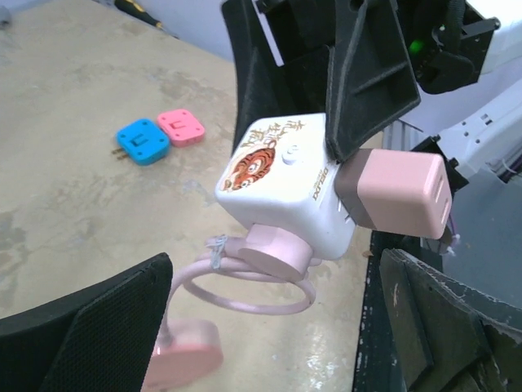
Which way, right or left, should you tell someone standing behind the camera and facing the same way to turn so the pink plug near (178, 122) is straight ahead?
left

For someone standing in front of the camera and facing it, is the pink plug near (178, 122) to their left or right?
right

